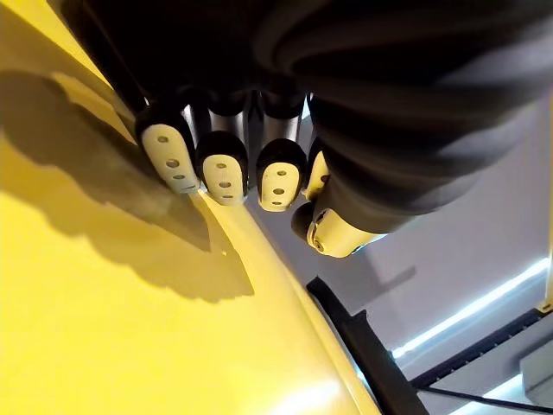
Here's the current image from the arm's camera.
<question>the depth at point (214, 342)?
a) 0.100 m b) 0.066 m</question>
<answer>b) 0.066 m</answer>
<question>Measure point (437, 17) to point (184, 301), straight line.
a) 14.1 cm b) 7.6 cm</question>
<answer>b) 7.6 cm</answer>
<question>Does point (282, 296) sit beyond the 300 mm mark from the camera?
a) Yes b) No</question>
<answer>b) No</answer>
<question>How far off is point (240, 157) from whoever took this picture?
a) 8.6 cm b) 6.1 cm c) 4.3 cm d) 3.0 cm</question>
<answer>a) 8.6 cm</answer>
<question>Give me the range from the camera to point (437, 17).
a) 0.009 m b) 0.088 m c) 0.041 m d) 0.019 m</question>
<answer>c) 0.041 m</answer>
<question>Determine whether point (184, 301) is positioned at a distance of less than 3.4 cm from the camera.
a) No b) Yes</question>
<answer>a) No</answer>
